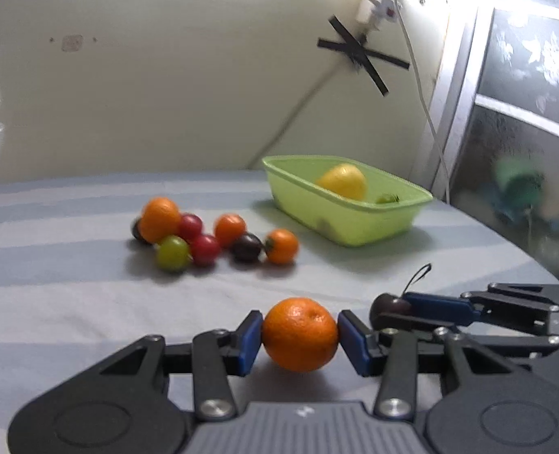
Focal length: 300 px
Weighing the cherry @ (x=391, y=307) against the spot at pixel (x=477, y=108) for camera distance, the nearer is the cherry @ (x=391, y=307).
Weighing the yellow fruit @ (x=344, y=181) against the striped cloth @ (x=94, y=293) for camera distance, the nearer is the striped cloth.
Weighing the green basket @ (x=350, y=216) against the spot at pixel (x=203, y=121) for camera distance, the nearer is the green basket @ (x=350, y=216).
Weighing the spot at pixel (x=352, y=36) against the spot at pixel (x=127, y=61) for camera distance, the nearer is the spot at pixel (x=127, y=61).
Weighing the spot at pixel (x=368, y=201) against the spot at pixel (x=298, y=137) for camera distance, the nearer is the spot at pixel (x=368, y=201).
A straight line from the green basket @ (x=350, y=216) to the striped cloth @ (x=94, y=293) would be 22.2 centimetres long.
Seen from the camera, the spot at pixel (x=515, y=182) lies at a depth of 49.8 centimetres.
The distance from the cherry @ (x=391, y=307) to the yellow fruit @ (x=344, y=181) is 18.7 centimetres.
